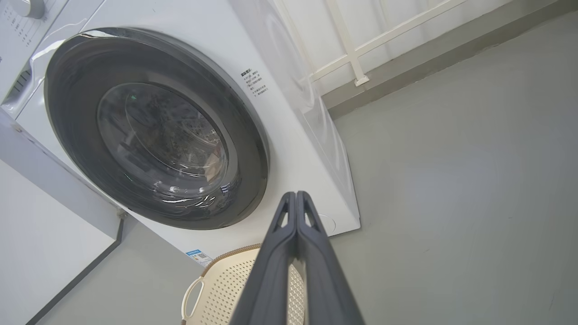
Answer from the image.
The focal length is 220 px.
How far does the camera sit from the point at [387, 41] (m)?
0.993 meters
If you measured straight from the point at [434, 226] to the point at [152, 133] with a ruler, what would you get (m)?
0.684 meters
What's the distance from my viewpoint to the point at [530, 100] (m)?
0.596 meters
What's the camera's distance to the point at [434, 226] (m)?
0.487 meters
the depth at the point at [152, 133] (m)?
0.513 meters
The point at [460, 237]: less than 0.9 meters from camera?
Yes
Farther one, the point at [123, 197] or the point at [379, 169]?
The point at [379, 169]
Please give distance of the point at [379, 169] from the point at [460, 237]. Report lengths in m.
0.308 meters
